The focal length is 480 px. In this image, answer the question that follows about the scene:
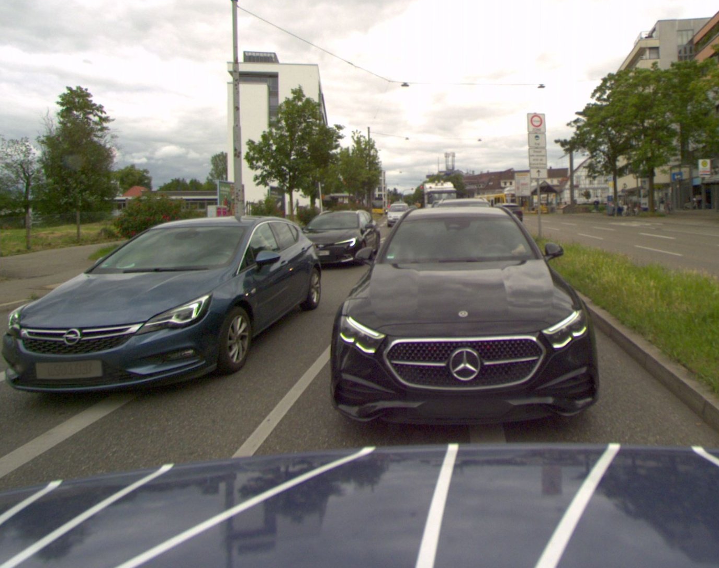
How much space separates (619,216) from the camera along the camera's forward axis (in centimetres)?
3741

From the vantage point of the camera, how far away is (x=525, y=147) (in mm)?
13016

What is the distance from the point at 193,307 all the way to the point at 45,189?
5848 centimetres

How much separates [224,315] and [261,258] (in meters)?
1.44

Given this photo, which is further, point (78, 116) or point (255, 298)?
point (78, 116)

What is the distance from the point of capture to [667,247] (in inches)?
591

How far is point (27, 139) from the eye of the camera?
5065cm

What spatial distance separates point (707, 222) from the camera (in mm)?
26229

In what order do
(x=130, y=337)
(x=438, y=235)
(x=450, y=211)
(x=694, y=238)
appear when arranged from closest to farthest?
(x=130, y=337) → (x=438, y=235) → (x=450, y=211) → (x=694, y=238)

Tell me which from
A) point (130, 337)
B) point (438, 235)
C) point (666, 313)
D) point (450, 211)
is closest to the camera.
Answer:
point (130, 337)

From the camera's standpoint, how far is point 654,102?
110 ft

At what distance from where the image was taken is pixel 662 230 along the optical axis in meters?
23.4

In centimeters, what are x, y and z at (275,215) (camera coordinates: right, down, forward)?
(-398, -357, 2530)

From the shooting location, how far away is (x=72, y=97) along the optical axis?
184ft

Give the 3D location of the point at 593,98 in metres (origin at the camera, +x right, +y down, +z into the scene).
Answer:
(20.02, -15.64, 35.87)

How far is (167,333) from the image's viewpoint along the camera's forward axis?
14.2 feet

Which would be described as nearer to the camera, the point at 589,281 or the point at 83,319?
the point at 83,319

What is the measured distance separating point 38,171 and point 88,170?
365cm

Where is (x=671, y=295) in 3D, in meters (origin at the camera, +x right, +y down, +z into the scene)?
(4.01, 0.19, 5.57)

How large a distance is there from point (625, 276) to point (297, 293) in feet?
17.4

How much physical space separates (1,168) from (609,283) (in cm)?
5915

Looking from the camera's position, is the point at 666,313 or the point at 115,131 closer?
the point at 666,313

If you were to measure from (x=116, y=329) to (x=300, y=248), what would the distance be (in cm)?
329
